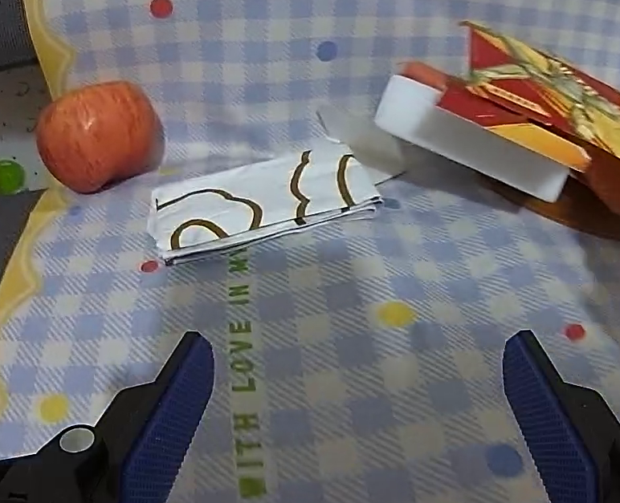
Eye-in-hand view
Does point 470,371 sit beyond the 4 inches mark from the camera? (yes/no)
Yes
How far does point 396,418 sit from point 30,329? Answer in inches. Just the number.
6.9
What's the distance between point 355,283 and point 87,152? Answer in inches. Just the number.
7.0
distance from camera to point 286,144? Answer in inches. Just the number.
13.7
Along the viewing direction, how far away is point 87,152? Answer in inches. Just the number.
10.7
